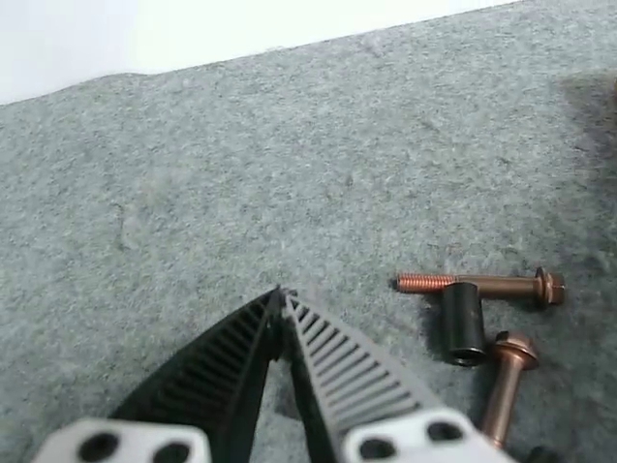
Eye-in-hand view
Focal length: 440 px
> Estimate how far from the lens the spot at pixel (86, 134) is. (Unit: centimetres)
34.5 cm
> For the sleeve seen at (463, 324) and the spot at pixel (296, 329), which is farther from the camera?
the sleeve seen at (463, 324)
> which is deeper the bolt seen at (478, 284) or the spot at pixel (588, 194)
the spot at pixel (588, 194)
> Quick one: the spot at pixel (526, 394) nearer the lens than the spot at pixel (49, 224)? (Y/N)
Y
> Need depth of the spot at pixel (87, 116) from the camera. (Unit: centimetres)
36.3 cm
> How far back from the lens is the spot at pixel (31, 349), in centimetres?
21.8 cm
